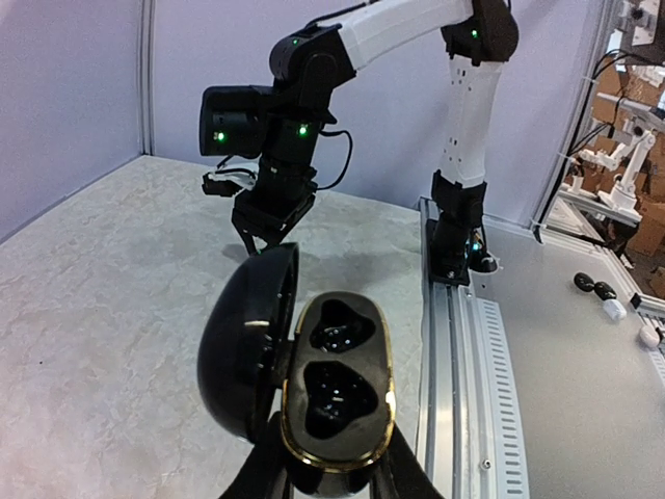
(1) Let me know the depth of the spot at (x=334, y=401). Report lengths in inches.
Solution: 2.7in
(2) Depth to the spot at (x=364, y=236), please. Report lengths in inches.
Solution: 24.6in
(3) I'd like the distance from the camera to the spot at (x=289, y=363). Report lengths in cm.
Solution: 7.7cm
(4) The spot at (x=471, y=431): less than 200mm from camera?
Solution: Nope
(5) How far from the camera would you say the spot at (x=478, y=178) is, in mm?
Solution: 496mm
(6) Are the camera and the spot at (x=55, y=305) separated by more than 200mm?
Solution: Yep
